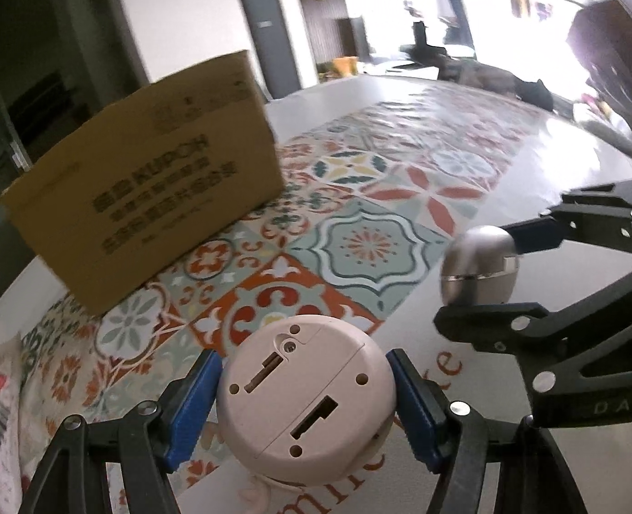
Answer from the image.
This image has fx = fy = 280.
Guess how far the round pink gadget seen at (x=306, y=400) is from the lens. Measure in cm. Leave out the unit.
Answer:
8.7
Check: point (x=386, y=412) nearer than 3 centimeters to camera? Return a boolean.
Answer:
False
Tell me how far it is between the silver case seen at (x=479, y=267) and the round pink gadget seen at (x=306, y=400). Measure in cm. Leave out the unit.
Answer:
8.9
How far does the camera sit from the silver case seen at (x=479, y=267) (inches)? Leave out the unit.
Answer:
4.2
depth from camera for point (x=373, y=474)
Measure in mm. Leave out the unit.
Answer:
101
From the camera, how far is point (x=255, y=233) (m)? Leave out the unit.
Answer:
0.246
